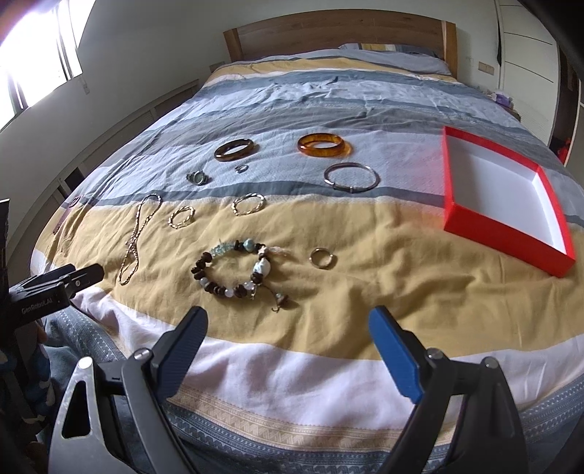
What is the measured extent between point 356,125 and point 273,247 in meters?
0.32

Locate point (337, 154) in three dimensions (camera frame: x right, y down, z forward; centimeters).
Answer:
(7.3, -13.5, 31.0)

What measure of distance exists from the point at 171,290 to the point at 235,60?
6.723 feet

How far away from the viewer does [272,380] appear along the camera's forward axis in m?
0.14

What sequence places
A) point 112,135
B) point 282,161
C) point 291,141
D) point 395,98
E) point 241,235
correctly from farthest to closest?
1. point 112,135
2. point 395,98
3. point 291,141
4. point 282,161
5. point 241,235

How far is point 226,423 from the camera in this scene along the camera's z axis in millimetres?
116

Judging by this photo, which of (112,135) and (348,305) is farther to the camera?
(112,135)

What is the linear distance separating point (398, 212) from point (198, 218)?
0.765 feet

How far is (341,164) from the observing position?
29.2cm

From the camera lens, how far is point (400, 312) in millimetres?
156

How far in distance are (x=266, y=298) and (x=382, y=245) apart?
11.1 cm

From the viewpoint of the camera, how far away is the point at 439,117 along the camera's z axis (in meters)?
0.38

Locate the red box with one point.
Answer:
(504, 196)

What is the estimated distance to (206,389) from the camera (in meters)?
0.13

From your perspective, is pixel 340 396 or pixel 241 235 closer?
pixel 340 396

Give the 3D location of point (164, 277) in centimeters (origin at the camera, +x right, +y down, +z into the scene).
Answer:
(-12.8, 3.3, 20.3)

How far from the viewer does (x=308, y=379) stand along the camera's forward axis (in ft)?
0.45

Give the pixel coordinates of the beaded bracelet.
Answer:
[234, 270]

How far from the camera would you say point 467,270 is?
0.520 feet
